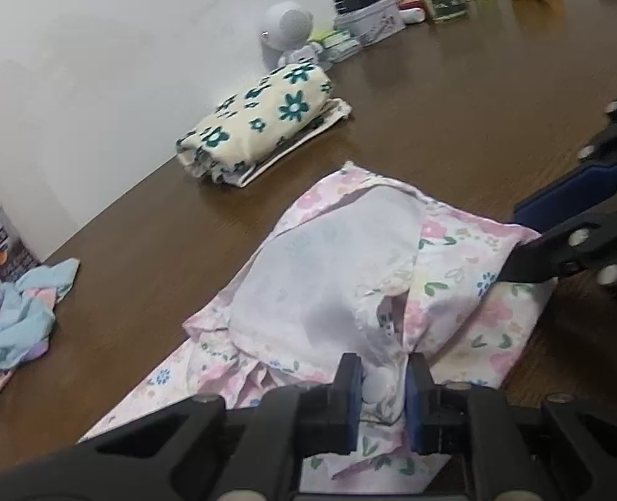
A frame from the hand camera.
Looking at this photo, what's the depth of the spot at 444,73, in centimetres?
48.2 centimetres
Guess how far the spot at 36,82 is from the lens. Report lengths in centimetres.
56.0 centimetres
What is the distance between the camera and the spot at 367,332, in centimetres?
17.0 centimetres
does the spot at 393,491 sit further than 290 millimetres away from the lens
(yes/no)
No
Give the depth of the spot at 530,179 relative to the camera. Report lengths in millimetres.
263 millimetres
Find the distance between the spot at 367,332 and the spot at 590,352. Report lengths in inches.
3.5 inches
